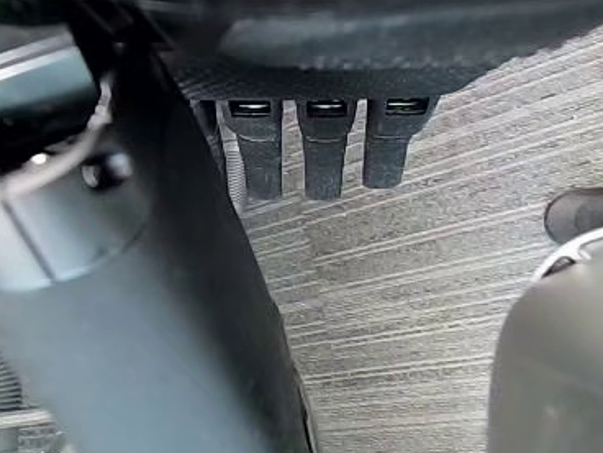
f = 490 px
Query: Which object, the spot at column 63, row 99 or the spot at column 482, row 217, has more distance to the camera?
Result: The spot at column 482, row 217 is deeper.
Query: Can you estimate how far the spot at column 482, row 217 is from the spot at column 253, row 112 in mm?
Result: Looks like 528 mm.
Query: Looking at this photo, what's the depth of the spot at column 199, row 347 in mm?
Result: I'd say 67 mm.
